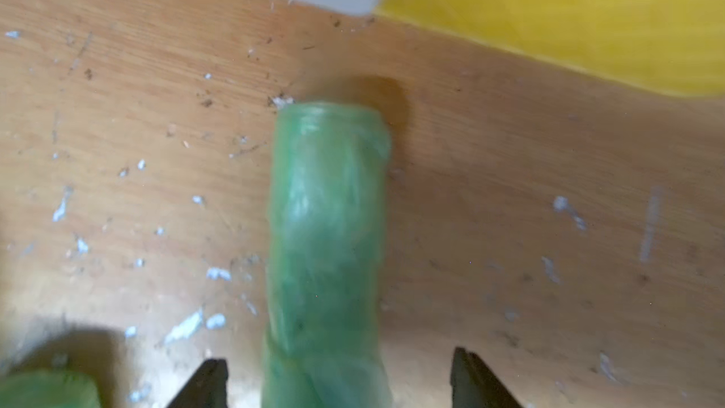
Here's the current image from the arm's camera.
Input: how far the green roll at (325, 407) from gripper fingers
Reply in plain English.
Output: From the fingertips, the distance to the green roll at (325, 407) comes to 1.5 cm.
